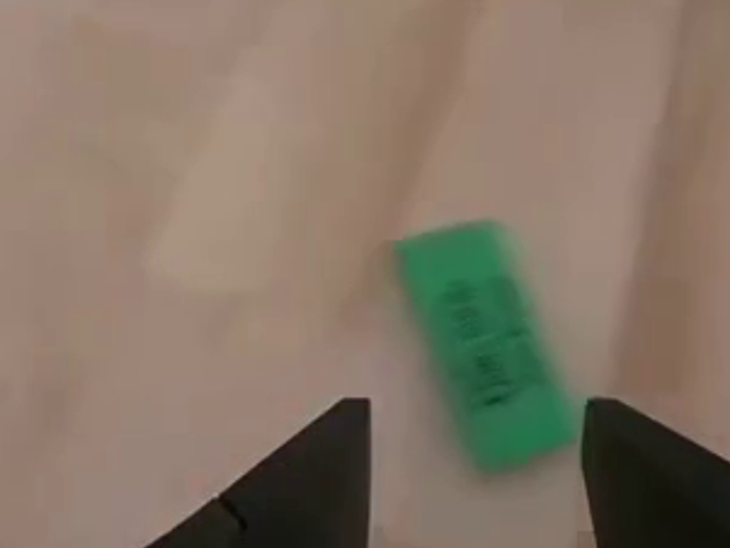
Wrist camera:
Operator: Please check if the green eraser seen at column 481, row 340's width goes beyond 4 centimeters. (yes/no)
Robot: No
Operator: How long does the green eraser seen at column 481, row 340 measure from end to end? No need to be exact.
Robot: 5 centimeters
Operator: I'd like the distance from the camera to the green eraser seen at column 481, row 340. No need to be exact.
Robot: 15 centimeters
